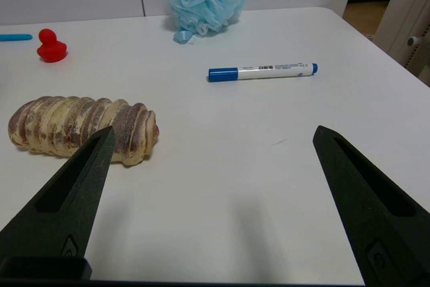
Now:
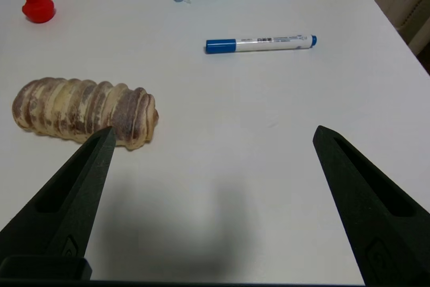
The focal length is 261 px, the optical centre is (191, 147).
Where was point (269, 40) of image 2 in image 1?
[271, 67]
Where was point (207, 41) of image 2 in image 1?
[210, 70]
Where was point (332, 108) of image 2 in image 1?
[342, 125]
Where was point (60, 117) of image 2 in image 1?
[55, 130]
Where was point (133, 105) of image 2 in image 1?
[132, 117]
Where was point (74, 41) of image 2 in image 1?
[81, 75]
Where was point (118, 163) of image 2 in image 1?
[115, 178]
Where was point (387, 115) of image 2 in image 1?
[403, 130]
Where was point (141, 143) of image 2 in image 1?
[139, 158]
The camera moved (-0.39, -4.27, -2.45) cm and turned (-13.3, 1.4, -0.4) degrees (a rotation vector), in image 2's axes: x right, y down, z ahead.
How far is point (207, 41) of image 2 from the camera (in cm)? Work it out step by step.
In image 1: (210, 70)
Lens distortion: small
Without the rotation = (210, 70) rotated by (13.3, -1.4, 0.4) degrees = (206, -2)
Disparity in y = -2 − 41 = -43 px
Pixels from centre = -2 − 147 = -149 px
Depth = (focal length × move down − pixels from centre × move ahead) / disparity = (261 × (-4.27) − (-149) × (-2.45)) / (-43) = (-1114.47 − 365.05) / (-43) = -1479.52 / (-43) = 34.4 cm
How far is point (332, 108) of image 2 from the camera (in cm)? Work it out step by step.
In image 1: (342, 125)
Lens distortion: small
Without the rotation = (342, 125) rotated by (13.3, -1.4, 0.4) degrees = (341, 63)
Disparity in y = 63 − 108 = -45 px
Pixels from centre = 63 − 147 = -84 px
Depth = (focal length × move down − pixels from centre × move ahead) / disparity = (261 × (-4.27) − (-84) × (-2.45)) / (-45) = (-1114.47 − 205.8) / (-45) = -1320.27 / (-45) = 29.3 cm
